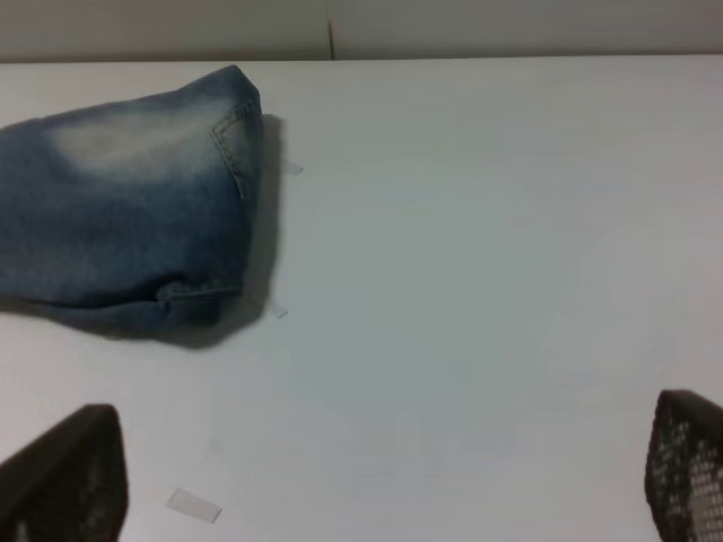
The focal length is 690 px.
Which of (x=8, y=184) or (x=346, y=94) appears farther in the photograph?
(x=346, y=94)

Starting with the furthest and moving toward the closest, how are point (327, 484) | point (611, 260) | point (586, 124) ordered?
point (586, 124) > point (611, 260) > point (327, 484)

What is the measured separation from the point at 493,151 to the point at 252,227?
0.699ft

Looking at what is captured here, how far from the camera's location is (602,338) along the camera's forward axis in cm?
44.8

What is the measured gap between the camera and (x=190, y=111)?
1.833 ft

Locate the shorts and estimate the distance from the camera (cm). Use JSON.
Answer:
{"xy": [124, 216], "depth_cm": 48.1}

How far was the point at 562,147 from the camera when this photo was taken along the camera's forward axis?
1.895ft

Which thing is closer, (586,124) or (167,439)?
(167,439)

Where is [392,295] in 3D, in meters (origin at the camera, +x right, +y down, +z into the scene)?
(0.020, 0.016, 0.480)

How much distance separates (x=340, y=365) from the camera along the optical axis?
0.443m

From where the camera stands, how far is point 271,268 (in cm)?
50.2

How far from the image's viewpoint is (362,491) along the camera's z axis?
0.387 metres

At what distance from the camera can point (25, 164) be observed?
0.505 m

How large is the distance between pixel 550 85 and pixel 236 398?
1.347ft

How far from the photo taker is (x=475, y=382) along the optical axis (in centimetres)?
43.1

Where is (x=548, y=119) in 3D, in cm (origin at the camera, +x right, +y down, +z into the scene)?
(16.1, -13.4, 60.4)

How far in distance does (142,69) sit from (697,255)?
1.741ft

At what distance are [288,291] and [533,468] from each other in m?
0.202
